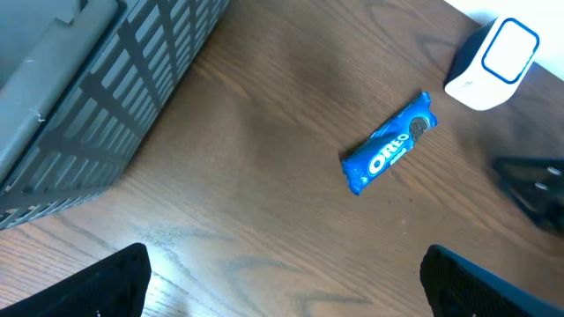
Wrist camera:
- So how far away from us is the pack at (390, 143) in this picture?
(1) 41.1 centimetres (2) 85.6 centimetres
- 1
- Estimate how far from the lens point (177, 210) is.
(1) 37.5 centimetres (2) 68.4 centimetres (3) 227.8 centimetres (4) 124.8 centimetres
- 1
- At what distance from the camera does point (462, 206) appear?
(1) 22.6 centimetres (2) 46.8 centimetres
- 2
- What's the depth to point (179, 256)?
(1) 36.9 centimetres (2) 70.8 centimetres (3) 136.1 centimetres
- 1
- How far off is point (89, 62) from whoever took this picture?
(1) 14.7 centimetres (2) 9.5 centimetres
- 1
- Estimate, in the real 3D scene, the distance from point (438, 189) to the pack at (390, 143).
(1) 2.7 centimetres (2) 13.2 centimetres (3) 6.0 centimetres
- 2
- What's the depth to point (338, 298)?
(1) 11.7 centimetres (2) 21.8 centimetres (3) 40.5 centimetres
- 3
